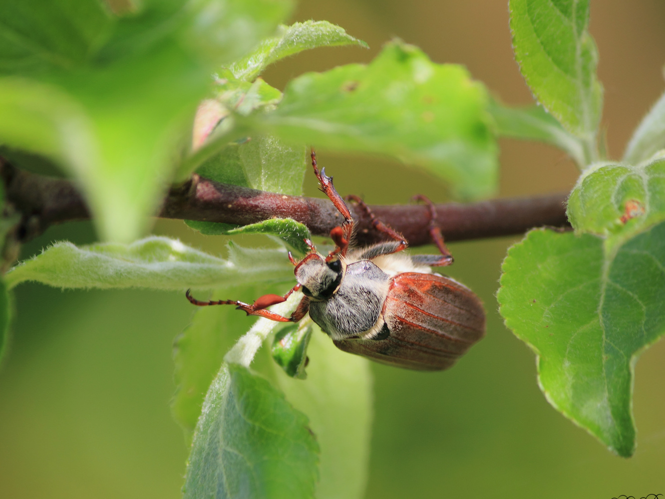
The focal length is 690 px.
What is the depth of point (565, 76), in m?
0.051
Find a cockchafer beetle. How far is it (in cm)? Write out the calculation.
Position in the image: (379, 295)
Edge pixels: (189, 291), (483, 332)
Size in the image = sqrt((483 - 189)^2 + (332 - 291)^2) = 297 px
Real size ≈ 3.0 cm
Distance = focal length * real size / size in the image = 690 * 3.0 / 297 = 7.0 cm
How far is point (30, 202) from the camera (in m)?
0.045
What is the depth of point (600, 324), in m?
0.045
